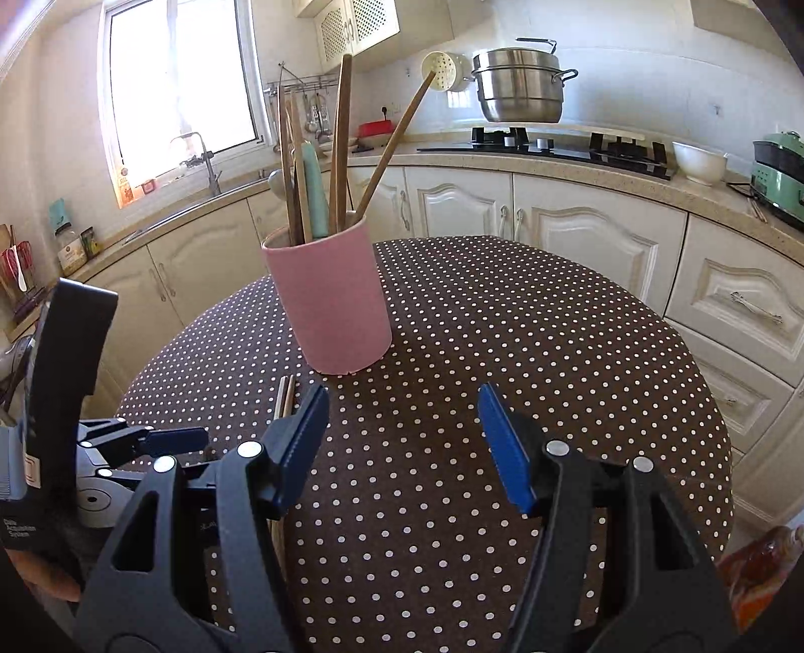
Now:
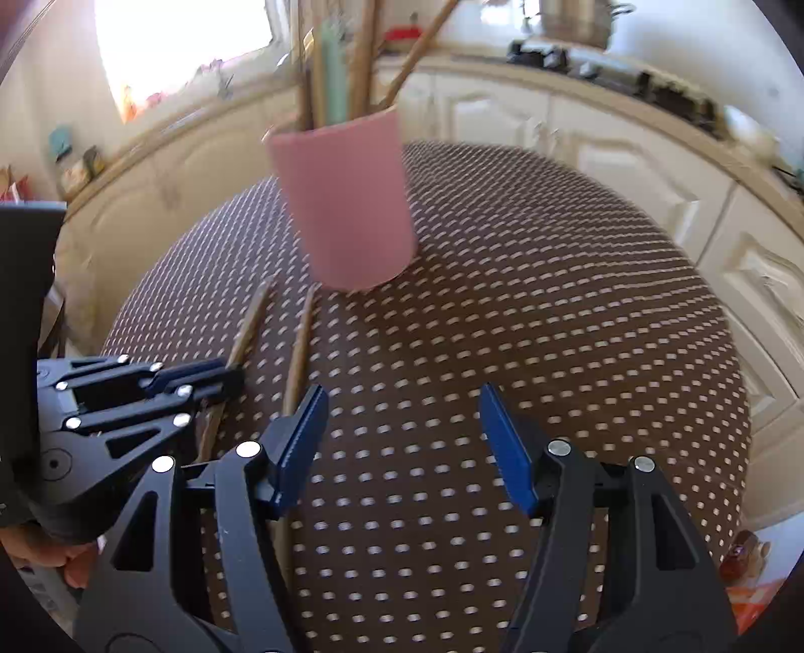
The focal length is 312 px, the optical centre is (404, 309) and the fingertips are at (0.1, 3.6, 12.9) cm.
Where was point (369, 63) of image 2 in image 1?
[344, 168]
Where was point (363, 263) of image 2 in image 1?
[348, 350]
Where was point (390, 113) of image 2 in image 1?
[362, 224]
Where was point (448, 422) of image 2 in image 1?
[429, 469]
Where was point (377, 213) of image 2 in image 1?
[356, 307]
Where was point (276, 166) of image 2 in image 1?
[271, 271]
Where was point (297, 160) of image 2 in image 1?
[289, 267]
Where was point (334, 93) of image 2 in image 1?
[315, 211]
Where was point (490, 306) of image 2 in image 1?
[458, 376]
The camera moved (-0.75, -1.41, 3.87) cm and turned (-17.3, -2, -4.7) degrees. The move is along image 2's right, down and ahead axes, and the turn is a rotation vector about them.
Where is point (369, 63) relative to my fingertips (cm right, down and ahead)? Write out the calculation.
In image 1: (344, 168)
Lens distortion: too large to triangulate
Depth by eye ≈ 14.6 cm
Right of the camera ≈ -2.1 cm
Down from the camera ≈ -15.2 cm
From the fingertips = (right, down, depth) − fingertips = (-2.1, -15.2, 14.6) − (0.1, 3.6, 12.9) = (-2.2, -18.8, 1.7) cm
Between the fingers? no
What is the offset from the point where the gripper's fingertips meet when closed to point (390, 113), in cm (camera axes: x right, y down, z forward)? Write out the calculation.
In image 1: (362, 224)
Lens distortion: significant, but it mostly cancels in the depth
Corrected for the turn = (362, 224) rotated by (17.3, 2, 4.7) degrees = (380, 107)
Disparity in x = 380 − 390 = -10 px
Pixels from centre = 380 − 404 = -24 px
Depth = (focal length × move right − pixels from centre × move ahead) / disparity = (312 × (-0.75) − (-24) × 3.87) / (-10) = (-234 − (-92.88)) / (-10) = -141.12 / (-10) = 14.1 cm
Right of the camera ≈ -0.7 cm
Down from the camera ≈ -10.4 cm
From the fingertips = (right, down, depth) − fingertips = (-0.7, -10.4, 14.1) − (0.1, 3.6, 12.9) = (-0.8, -14.0, 1.2) cm
Between the fingers? no
